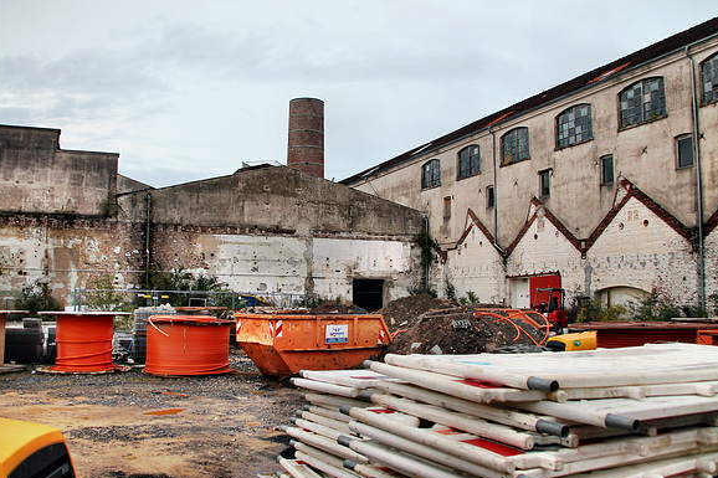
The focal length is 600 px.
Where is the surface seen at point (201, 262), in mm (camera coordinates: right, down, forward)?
(-6800, 1020, 25727)

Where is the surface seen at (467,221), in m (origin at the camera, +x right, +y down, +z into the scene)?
(5.07, -0.81, 27.94)

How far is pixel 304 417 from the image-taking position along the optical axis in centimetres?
530

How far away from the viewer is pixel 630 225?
65.2ft

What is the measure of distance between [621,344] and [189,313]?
36.5ft

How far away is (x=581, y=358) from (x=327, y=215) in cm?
2363

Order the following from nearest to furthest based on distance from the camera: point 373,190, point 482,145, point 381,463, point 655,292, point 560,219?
1. point 381,463
2. point 655,292
3. point 560,219
4. point 482,145
5. point 373,190

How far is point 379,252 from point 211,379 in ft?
56.6

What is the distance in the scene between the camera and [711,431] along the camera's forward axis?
3622mm

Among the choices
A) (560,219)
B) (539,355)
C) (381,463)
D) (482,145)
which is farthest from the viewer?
(482,145)

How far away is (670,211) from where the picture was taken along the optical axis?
1859cm

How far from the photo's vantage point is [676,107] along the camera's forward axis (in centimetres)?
1876

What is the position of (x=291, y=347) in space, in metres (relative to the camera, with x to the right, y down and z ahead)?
(-1.28, 2.05, 11.30)

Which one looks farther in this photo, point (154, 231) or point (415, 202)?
point (415, 202)

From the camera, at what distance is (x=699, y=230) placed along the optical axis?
1764 centimetres

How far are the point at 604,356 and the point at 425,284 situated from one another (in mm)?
24839

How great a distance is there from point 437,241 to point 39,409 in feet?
74.6

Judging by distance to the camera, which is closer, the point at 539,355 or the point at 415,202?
the point at 539,355

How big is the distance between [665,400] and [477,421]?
3.79ft

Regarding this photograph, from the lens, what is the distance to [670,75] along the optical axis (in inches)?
752

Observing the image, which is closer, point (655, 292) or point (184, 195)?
point (655, 292)

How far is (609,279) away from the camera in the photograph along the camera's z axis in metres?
20.6

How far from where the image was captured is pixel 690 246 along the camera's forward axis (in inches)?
709
